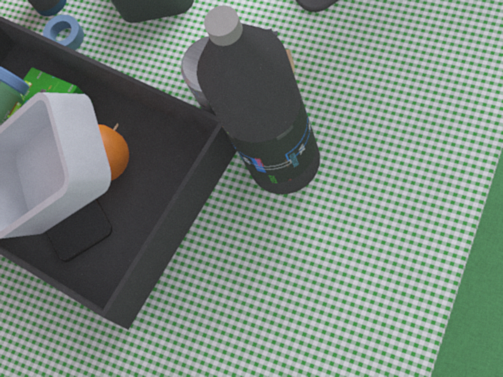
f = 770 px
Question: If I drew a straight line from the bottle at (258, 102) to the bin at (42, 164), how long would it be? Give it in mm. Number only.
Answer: 324

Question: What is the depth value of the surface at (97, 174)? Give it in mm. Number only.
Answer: 800

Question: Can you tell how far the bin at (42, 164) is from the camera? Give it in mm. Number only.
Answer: 897

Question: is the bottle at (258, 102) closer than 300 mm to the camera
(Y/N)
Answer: N

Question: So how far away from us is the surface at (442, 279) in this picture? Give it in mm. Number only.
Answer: 840

